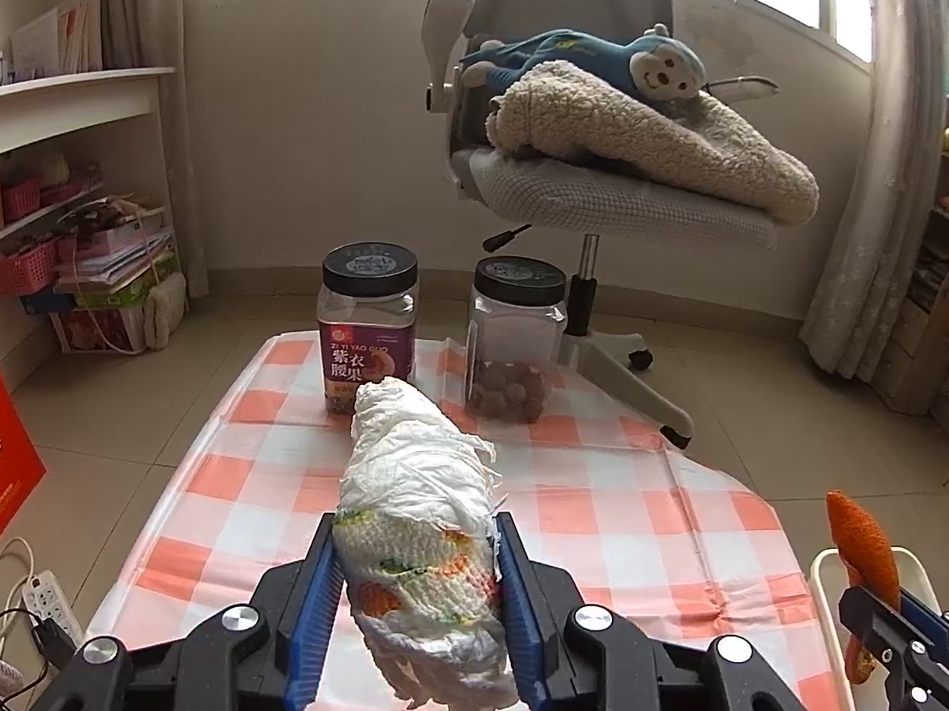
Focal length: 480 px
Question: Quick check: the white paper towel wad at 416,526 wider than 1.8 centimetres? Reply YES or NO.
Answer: YES

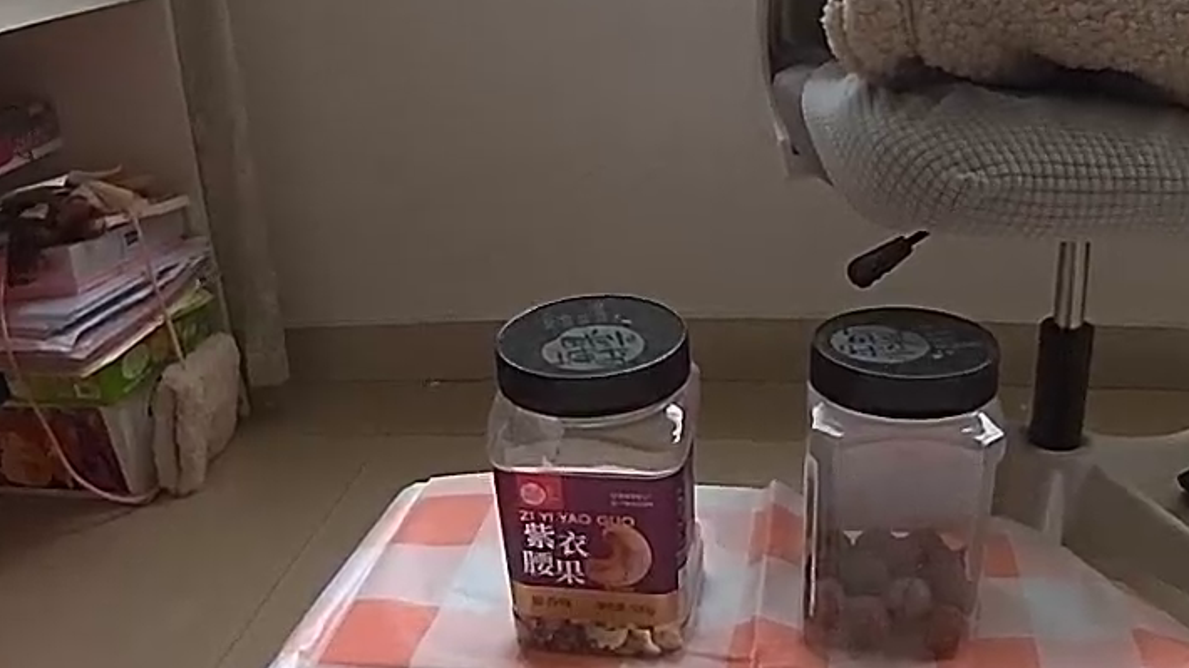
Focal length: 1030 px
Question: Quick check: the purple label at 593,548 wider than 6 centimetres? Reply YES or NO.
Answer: YES

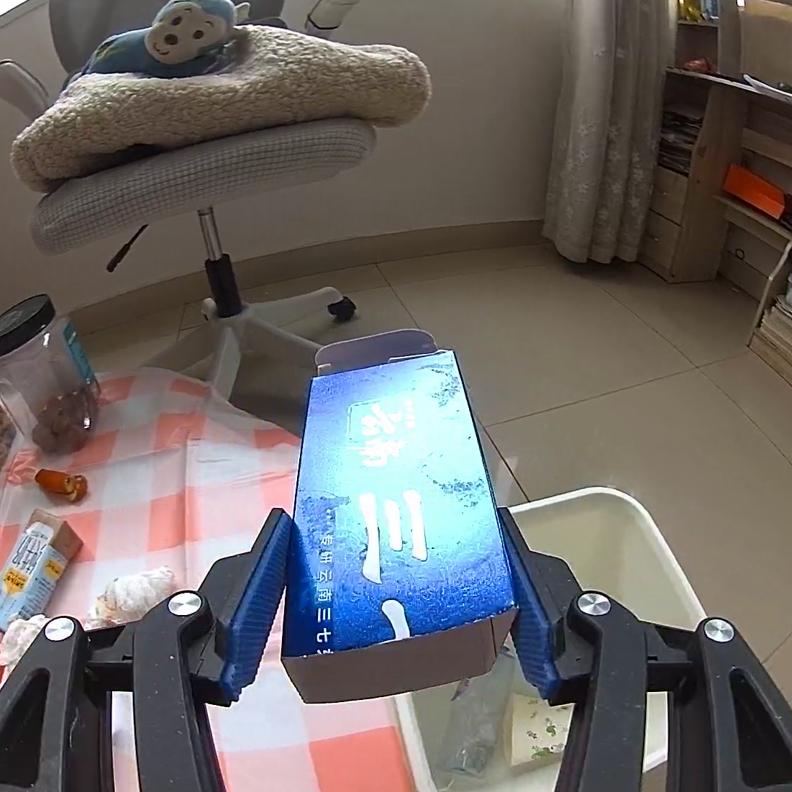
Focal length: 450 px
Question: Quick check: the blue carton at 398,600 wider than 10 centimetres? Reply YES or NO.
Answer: NO

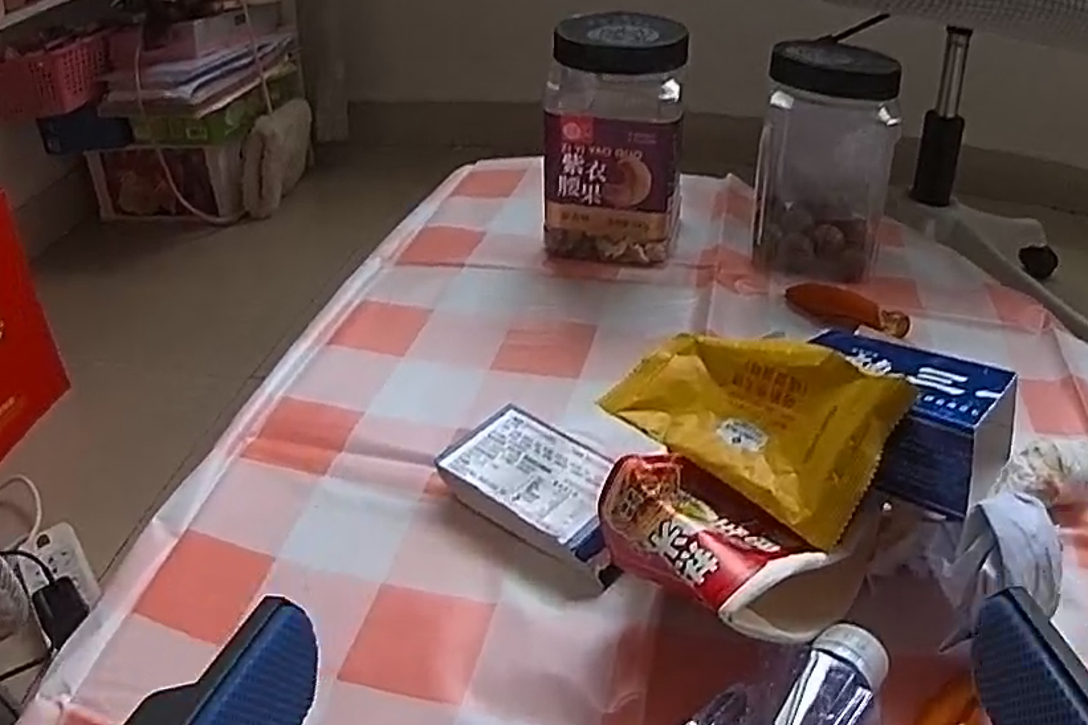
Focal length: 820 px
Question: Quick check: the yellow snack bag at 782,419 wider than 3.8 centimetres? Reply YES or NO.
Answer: YES

